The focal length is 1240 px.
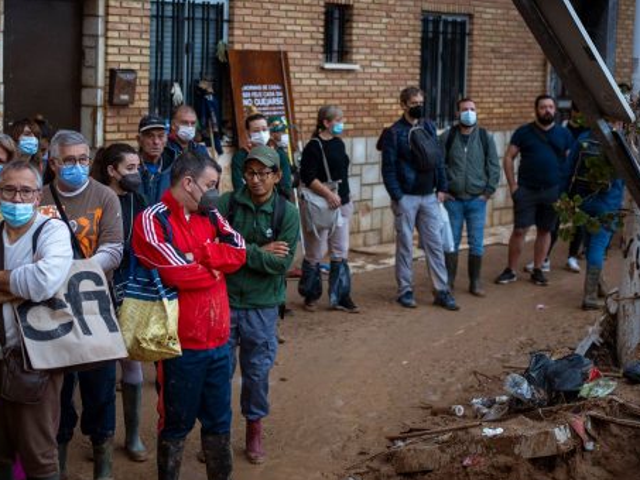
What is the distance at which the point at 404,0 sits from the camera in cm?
1474

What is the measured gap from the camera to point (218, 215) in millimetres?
6348

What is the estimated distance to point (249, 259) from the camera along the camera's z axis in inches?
263

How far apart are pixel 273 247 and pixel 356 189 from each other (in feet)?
25.3

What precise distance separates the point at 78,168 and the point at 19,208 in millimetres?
1090

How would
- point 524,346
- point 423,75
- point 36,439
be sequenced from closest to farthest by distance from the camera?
point 36,439 < point 524,346 < point 423,75

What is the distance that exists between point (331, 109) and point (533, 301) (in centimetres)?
277

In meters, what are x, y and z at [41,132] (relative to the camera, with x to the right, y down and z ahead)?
(-1.97, -0.77, 8.91)

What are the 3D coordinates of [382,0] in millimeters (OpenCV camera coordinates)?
(721, -2770, 14417)

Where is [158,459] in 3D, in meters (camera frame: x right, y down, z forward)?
(-0.84, 1.15, 6.48)

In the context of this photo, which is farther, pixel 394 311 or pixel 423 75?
pixel 423 75

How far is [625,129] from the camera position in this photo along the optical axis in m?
7.94

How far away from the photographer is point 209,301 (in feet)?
20.5

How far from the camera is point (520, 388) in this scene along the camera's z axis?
288 inches

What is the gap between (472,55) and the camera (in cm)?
1589

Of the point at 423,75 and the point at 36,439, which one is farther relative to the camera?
the point at 423,75

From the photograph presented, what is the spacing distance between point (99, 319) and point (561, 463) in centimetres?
270

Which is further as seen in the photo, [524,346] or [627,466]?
[524,346]

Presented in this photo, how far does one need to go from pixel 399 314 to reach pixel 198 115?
3.17 m

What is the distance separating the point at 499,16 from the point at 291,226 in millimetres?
10049

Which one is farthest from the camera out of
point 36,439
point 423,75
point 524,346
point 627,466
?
point 423,75

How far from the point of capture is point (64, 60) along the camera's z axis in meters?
11.6

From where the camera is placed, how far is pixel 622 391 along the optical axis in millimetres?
7175
